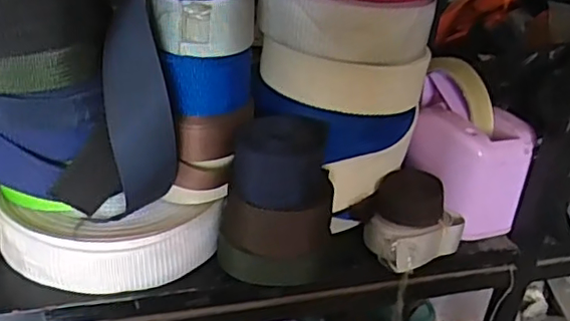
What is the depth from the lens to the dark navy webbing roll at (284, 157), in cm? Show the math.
Edge pixels: (231, 179), (327, 179)
Real span parallel to the image plane: about 6.6 cm
Span in the image = 327 - 231 = 96 px
Focal length: about 580 px
Distance = focal length * real span / span in the image = 580 * 6.6 / 96 = 39.9 cm
